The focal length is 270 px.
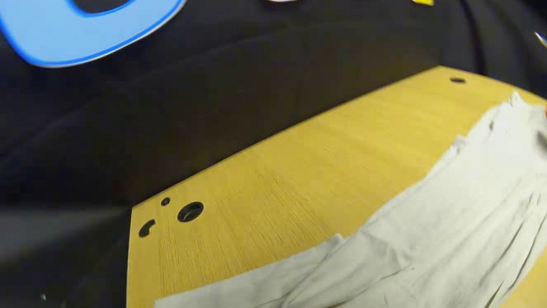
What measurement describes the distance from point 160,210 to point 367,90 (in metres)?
0.654

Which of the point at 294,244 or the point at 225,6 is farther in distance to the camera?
the point at 225,6

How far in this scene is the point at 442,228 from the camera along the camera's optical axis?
266 mm

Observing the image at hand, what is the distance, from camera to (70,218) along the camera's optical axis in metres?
0.443

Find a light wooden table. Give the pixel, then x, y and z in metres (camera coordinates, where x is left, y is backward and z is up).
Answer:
(284, 184), at (-0.020, -0.467, -0.061)

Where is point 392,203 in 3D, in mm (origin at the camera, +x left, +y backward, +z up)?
(-165, -332, -67)

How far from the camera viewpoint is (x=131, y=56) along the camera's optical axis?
38.3 centimetres

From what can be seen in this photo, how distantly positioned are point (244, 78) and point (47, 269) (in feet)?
2.112

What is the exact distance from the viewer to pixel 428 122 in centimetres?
51.9

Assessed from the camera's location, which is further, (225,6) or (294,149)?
(294,149)

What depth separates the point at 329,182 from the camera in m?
0.434

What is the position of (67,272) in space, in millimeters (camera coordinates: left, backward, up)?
(453, -395, -282)

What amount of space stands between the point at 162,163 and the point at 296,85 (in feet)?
1.208

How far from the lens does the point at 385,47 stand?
2.104 ft

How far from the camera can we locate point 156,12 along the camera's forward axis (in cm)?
34.3

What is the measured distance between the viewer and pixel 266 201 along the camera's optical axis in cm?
43.7

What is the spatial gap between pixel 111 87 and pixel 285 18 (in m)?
0.375

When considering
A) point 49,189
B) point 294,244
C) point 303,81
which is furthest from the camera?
point 303,81
